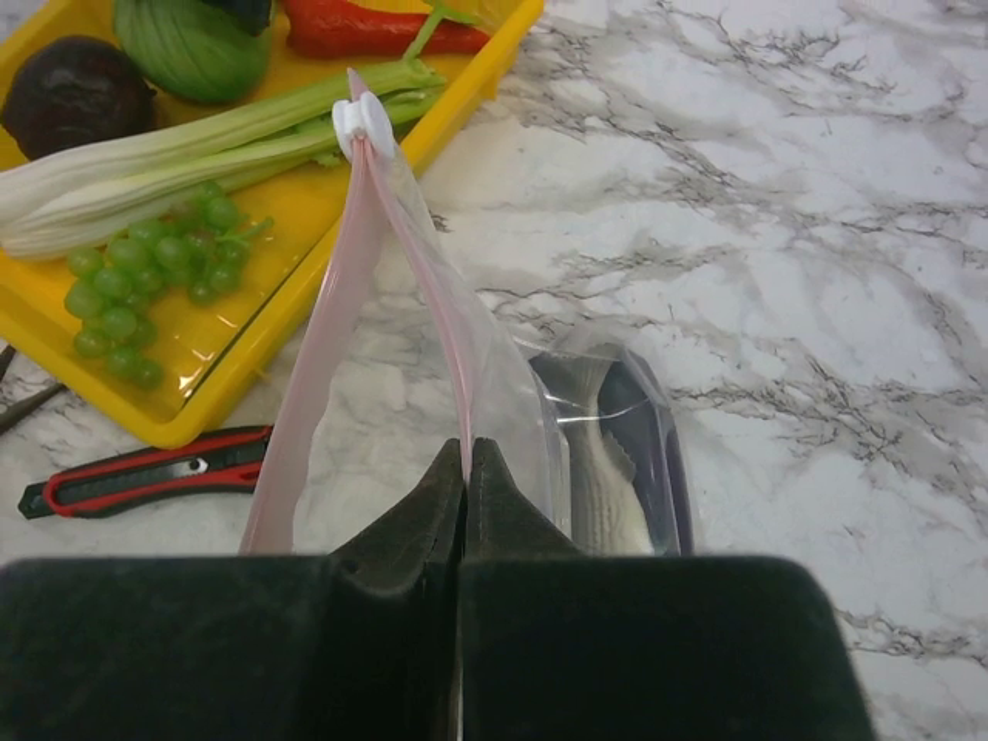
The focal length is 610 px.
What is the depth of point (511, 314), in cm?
40.1
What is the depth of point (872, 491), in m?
0.385
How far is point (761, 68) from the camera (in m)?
0.463
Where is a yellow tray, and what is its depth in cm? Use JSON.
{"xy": [300, 240], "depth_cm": 40.2}
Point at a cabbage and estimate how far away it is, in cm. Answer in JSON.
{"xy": [187, 45], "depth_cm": 36.1}
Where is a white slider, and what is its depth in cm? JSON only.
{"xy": [362, 116], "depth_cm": 14.4}
